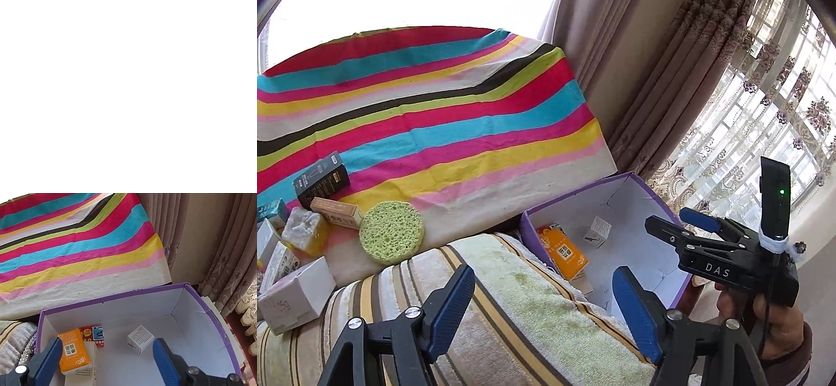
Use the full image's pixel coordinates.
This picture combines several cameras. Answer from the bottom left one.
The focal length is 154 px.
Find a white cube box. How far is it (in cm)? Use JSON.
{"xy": [140, 339], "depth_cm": 29.3}
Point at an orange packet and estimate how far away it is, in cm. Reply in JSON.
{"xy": [72, 352], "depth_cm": 24.0}
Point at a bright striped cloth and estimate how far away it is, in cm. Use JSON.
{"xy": [56, 260], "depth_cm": 36.5}
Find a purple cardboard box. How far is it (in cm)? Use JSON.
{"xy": [227, 343], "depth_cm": 20.0}
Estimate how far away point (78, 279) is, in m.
0.32
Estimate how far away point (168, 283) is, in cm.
30.4
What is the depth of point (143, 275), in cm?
31.7
